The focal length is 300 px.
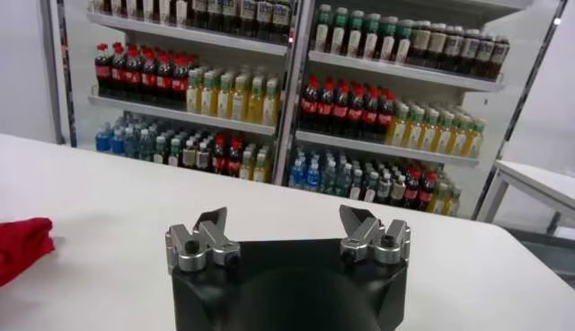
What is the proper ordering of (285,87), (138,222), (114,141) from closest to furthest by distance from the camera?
(138,222)
(285,87)
(114,141)

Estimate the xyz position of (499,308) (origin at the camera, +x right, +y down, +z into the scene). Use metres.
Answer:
(0.281, 0.188, 0.397)

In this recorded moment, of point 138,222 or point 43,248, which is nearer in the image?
point 43,248

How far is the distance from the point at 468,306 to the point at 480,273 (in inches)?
3.58

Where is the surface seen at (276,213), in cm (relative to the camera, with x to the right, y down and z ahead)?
(-2.6, 7.8, 52.6)

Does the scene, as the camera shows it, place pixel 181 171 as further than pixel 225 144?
No

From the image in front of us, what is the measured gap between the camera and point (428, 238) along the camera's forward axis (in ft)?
1.743

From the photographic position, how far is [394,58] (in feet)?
4.297

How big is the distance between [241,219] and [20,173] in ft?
1.296

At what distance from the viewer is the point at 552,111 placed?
1885 millimetres

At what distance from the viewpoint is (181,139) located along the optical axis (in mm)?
1485

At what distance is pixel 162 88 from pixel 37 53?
1.252 m

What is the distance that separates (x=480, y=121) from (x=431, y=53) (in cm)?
39.7

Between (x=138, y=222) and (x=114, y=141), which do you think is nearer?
(x=138, y=222)

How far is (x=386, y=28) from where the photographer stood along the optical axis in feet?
4.137

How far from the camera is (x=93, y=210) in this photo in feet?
1.473

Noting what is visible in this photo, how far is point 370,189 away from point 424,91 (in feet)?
2.144

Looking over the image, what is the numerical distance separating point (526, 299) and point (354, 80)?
130.5 cm

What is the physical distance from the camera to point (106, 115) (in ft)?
5.525

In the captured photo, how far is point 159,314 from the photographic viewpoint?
306 millimetres

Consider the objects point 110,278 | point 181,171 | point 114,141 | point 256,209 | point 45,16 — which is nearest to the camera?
point 110,278

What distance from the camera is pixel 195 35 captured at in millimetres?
1272

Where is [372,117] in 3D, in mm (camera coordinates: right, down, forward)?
(373, -236, 1364)
